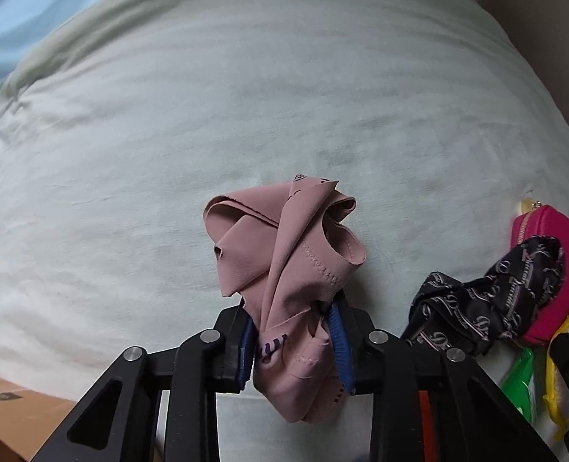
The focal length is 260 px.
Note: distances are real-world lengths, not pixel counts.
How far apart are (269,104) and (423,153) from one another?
10.4 centimetres

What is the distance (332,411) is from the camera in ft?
0.330

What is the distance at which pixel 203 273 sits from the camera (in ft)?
0.430

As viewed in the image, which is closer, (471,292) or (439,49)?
(471,292)

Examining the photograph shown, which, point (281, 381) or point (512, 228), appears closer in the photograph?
point (281, 381)

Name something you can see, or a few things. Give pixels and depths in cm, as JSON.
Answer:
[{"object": "pink cloth", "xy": [285, 250], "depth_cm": 9.0}, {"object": "bed", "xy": [252, 111], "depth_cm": 15.2}]

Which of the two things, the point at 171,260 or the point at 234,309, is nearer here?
the point at 234,309

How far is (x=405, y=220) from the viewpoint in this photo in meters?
0.135

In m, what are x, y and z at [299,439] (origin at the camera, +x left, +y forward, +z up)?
(-0.007, 0.107, -0.114)

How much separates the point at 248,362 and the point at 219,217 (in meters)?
0.059

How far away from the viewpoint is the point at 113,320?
0.124 m

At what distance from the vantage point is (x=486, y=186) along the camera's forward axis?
13.7 centimetres

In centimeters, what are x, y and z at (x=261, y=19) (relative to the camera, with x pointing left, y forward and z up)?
(2.3, 17.5, 18.9)

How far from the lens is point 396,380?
0.056 meters

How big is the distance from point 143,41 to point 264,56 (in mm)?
138

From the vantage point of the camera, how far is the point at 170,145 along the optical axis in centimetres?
14.9

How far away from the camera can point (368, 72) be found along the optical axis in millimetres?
159

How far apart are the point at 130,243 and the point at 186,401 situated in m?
0.113
